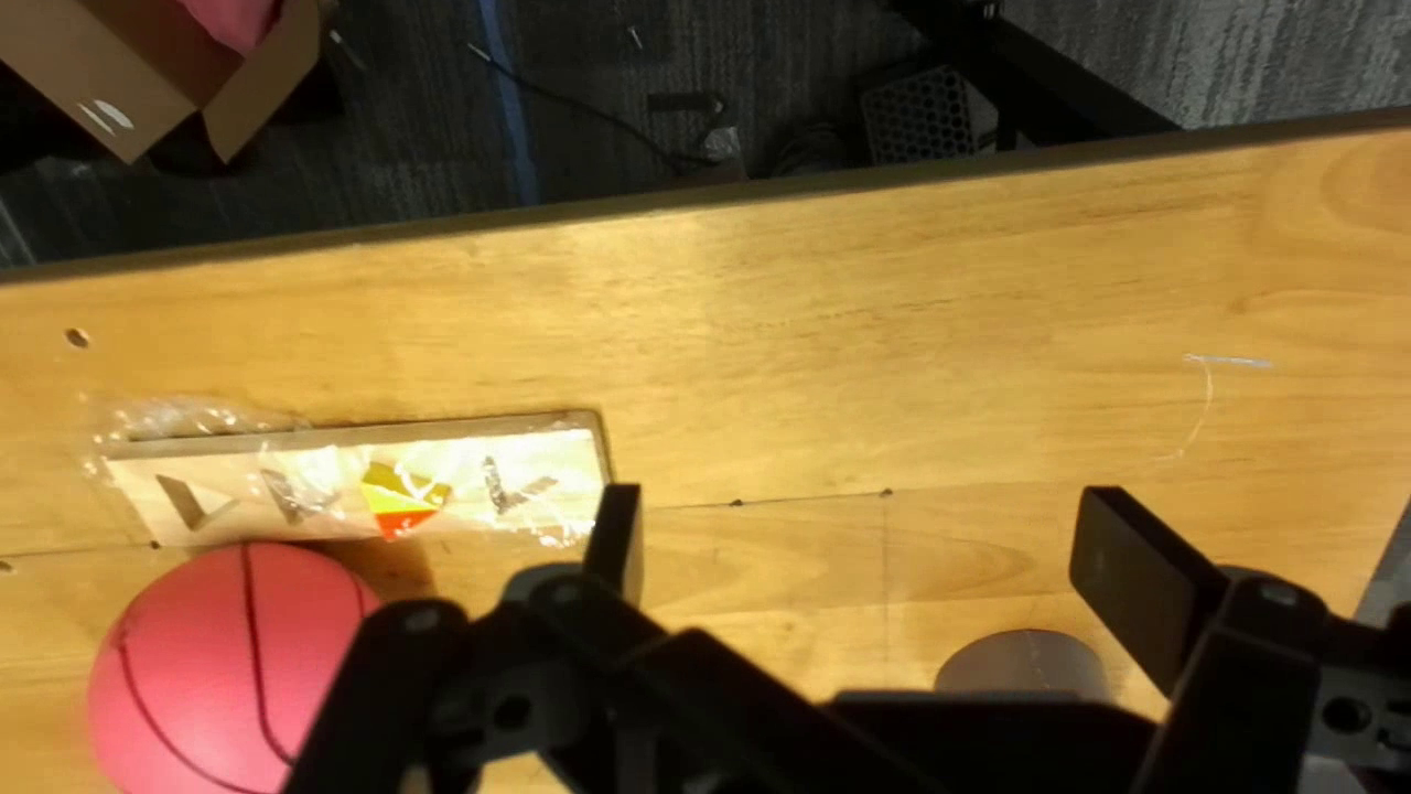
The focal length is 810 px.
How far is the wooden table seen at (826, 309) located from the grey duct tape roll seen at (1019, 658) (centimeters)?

roughly 22.1 cm

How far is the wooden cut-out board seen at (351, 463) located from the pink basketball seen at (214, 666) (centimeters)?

roughly 9.2 cm

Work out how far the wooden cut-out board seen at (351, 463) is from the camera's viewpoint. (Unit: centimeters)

roughly 34.8 cm

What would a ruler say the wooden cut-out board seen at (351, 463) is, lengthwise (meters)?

roughly 0.219 m

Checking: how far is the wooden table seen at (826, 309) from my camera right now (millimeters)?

roughly 315 mm

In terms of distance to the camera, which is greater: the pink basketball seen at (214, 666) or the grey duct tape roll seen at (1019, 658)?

the grey duct tape roll

